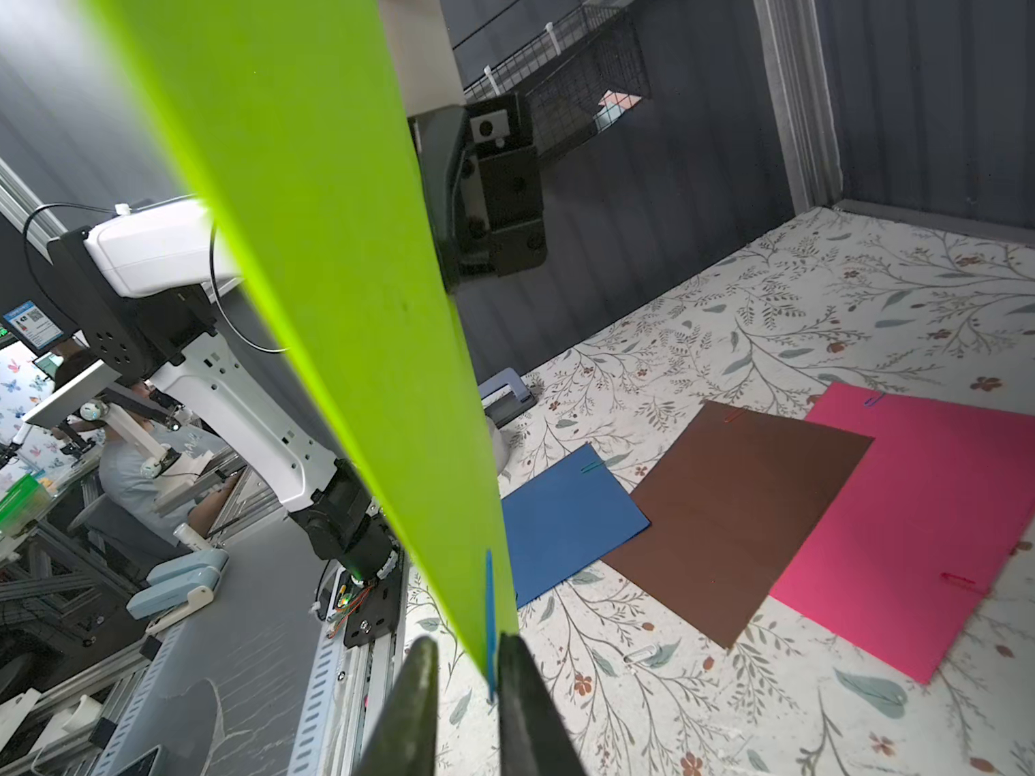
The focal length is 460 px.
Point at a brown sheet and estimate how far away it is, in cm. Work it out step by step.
Location: (739, 489)
Edges: (660, 601), (786, 418)
Size in the image = √((786 - 660)² + (601 - 418)²) = 222 px
Physical size ≈ 20.7 cm
Distance = focal length · physical size / size in the image = 460 · 20.7 / 222 = 42.9 cm
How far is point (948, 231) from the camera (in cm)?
49.7
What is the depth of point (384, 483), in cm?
6.5
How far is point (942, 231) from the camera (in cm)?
50.1
